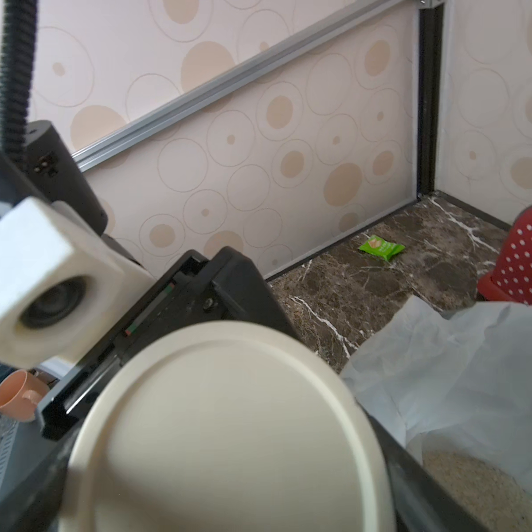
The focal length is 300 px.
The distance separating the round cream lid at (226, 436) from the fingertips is 0.021 m.
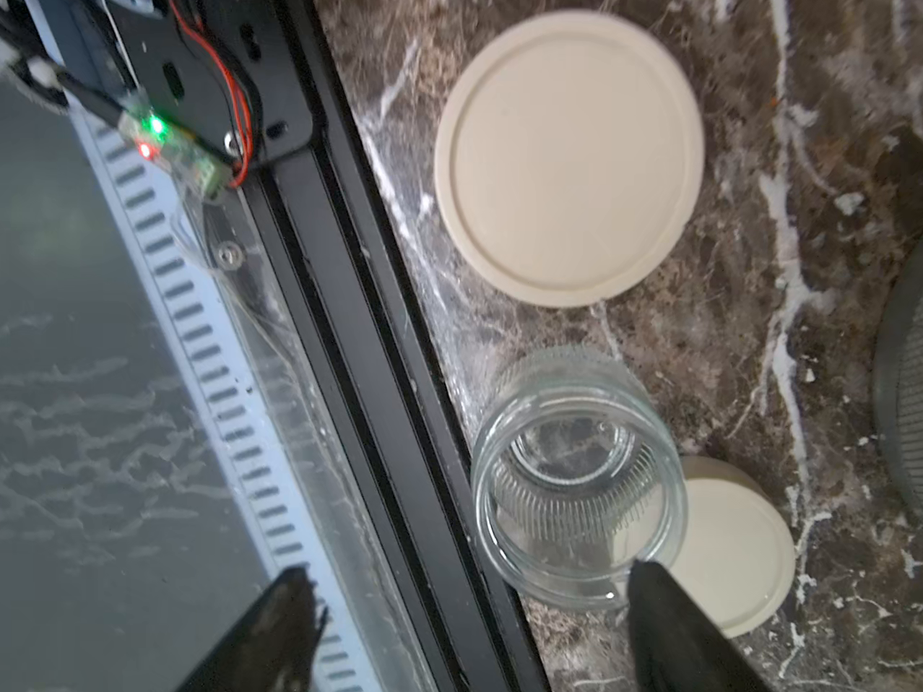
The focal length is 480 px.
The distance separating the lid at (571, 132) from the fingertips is 0.114 m.
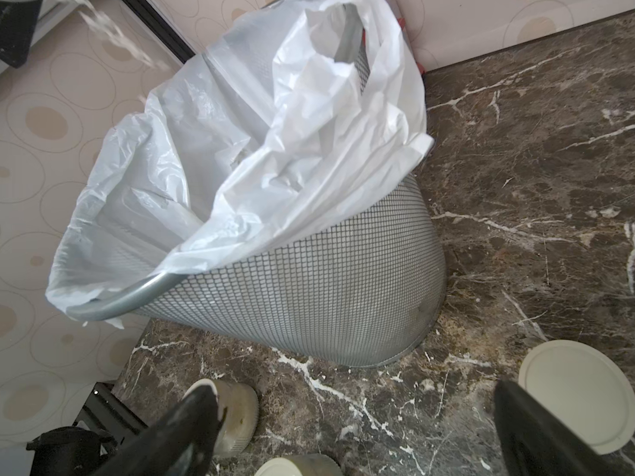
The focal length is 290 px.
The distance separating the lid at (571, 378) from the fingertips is 0.243 m.
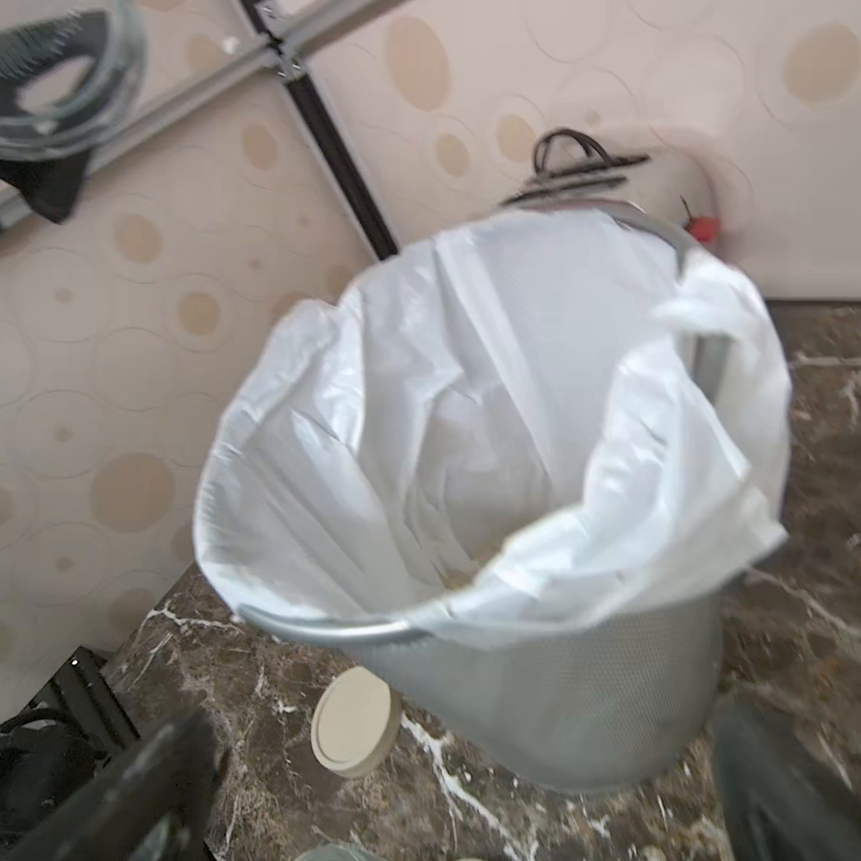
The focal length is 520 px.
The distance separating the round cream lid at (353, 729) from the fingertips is 0.402 m.
